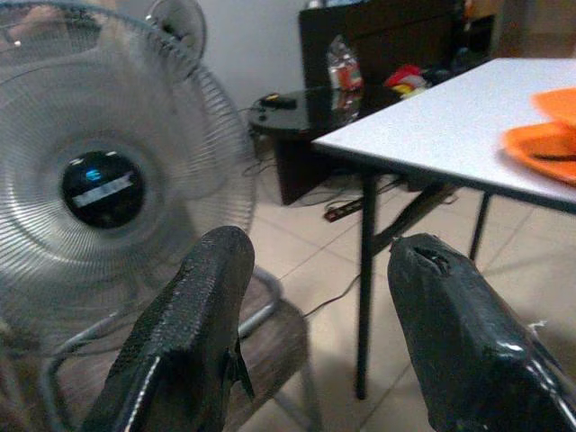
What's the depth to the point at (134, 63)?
44cm

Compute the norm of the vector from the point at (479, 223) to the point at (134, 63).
94cm

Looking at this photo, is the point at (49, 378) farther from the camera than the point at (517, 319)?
Yep

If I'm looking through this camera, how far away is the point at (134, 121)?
44cm

